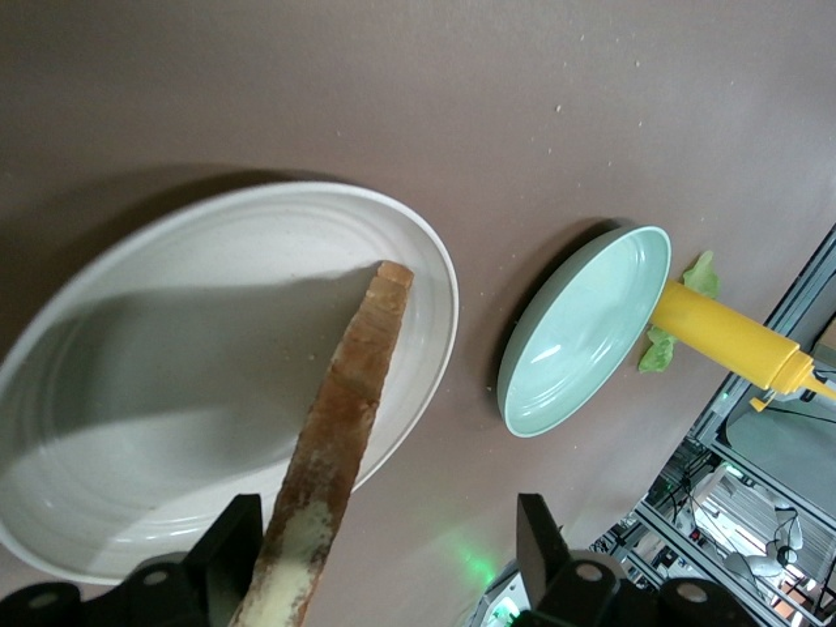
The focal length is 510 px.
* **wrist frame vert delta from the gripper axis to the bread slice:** Up 0.013 m.
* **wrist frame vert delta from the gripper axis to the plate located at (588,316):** Up 0.040 m.
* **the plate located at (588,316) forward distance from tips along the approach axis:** 0.280 m.
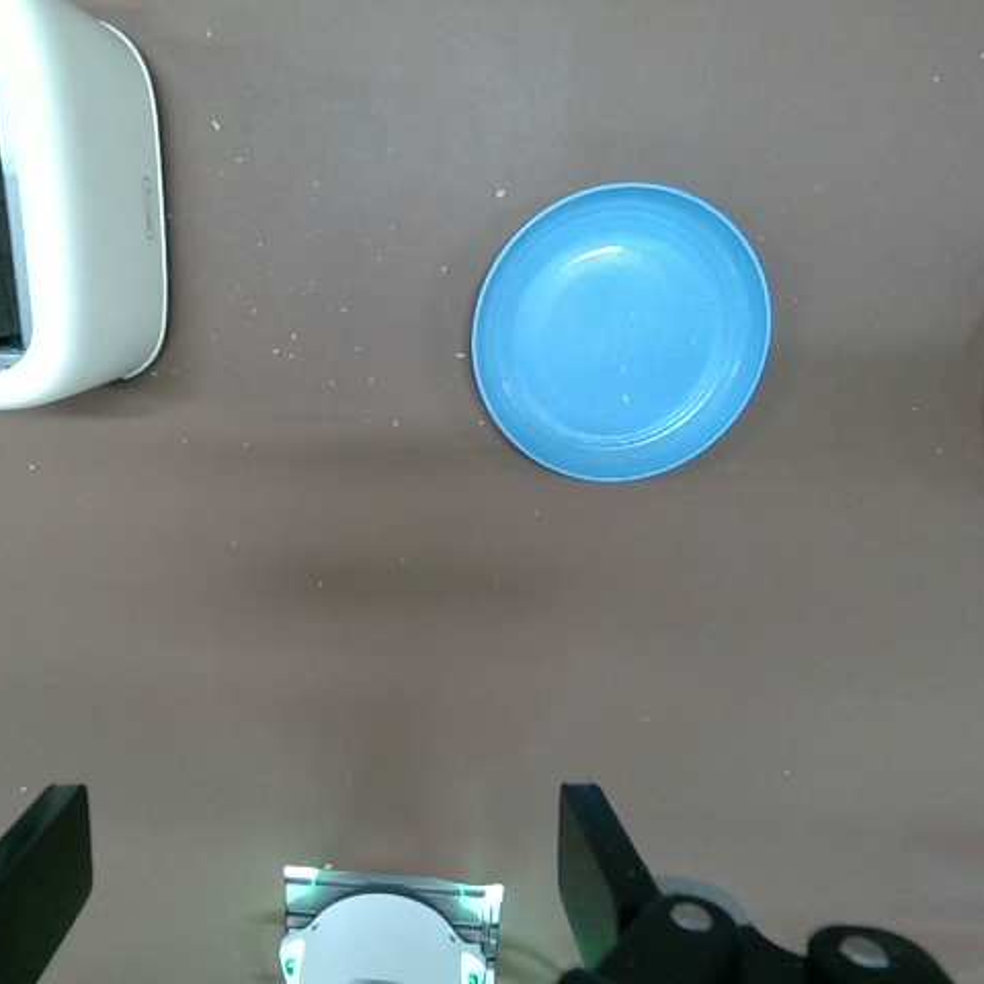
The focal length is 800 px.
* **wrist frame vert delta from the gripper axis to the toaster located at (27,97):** Up 0.238 m.
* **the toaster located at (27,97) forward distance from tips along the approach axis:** 0.240 m.
